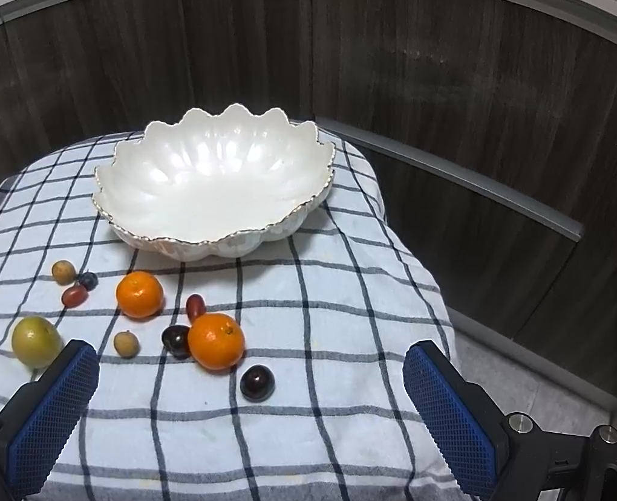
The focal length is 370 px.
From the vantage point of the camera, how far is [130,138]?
0.563 metres

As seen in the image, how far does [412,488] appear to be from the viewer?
21.9cm

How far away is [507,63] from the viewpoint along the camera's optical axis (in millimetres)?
459

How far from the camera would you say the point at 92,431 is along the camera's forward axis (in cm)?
23.1

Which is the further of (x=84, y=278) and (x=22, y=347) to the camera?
(x=84, y=278)

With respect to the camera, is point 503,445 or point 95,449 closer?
point 503,445

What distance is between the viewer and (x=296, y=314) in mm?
332

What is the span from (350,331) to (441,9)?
494 millimetres

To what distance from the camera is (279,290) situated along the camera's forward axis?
35.2 centimetres

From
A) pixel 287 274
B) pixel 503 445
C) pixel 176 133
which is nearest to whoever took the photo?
pixel 503 445

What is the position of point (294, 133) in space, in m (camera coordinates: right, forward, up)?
(-0.015, 0.473, 0.153)

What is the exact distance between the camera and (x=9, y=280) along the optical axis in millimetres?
329

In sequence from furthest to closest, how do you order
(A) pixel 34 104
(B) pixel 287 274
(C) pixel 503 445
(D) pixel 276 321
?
1. (A) pixel 34 104
2. (B) pixel 287 274
3. (D) pixel 276 321
4. (C) pixel 503 445

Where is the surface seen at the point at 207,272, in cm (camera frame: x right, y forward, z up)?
(-10.2, 36.7, -2.3)

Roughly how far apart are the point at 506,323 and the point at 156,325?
0.731 meters

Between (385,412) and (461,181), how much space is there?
1.655 feet

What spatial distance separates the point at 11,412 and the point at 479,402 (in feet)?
0.366

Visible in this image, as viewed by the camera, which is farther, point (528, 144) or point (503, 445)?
point (528, 144)

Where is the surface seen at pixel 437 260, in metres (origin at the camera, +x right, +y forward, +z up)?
(0.279, 0.775, -0.024)

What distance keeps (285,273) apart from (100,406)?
21.3cm

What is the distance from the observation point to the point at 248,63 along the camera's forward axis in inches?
29.35

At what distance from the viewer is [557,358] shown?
695 millimetres

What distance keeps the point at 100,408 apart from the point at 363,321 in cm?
23.7
